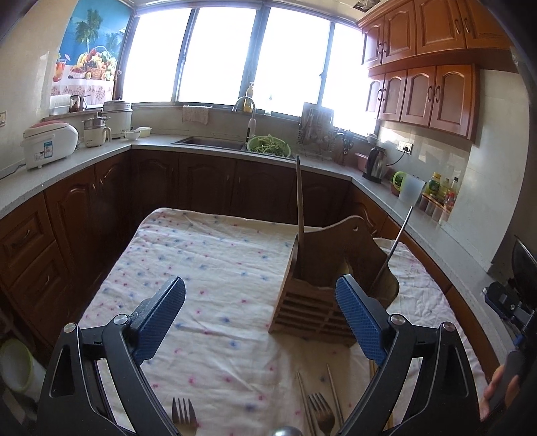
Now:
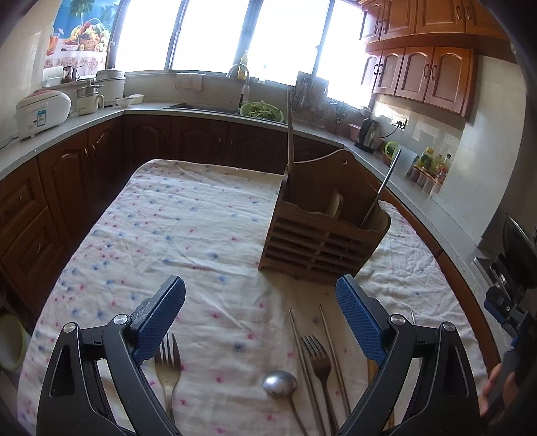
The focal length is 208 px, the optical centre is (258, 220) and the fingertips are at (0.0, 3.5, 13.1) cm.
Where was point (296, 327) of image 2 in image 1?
[304, 387]
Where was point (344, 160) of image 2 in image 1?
[354, 226]
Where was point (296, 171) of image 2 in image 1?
[306, 241]
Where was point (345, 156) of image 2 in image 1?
[356, 223]
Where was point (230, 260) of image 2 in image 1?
[241, 324]
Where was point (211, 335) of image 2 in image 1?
[224, 398]
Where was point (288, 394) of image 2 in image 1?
out of view
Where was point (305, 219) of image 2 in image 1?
[315, 294]
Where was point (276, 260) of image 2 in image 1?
[285, 326]
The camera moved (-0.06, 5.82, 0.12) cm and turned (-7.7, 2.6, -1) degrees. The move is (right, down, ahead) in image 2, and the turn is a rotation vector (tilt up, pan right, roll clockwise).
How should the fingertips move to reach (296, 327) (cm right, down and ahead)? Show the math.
Same point in image 1: (304, 387)
Lens distortion: too large to triangulate
Estimated depth ≈ 23.0 cm
Right of the camera ≈ 4.8 cm
Down from the camera ≈ 13.4 cm
Offset = (right, down, depth) − fingertips = (4.8, 13.4, 23.0) − (0.0, 3.5, 13.1) = (4.8, 9.9, 9.9) cm
If I closed now, would that point be between the fingertips? no
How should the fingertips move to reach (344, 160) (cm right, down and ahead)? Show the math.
Same point in image 1: (354, 226)
Lens distortion: too large to triangulate
Estimated depth ≈ 25.6 cm
Right of the camera ≈ 11.7 cm
Down from the camera ≈ -8.1 cm
Offset = (right, down, depth) − fingertips = (11.7, -8.1, 25.6) − (0.0, 3.5, 13.1) = (11.7, -11.6, 12.5) cm
If I closed now, would that point be between the fingertips? no
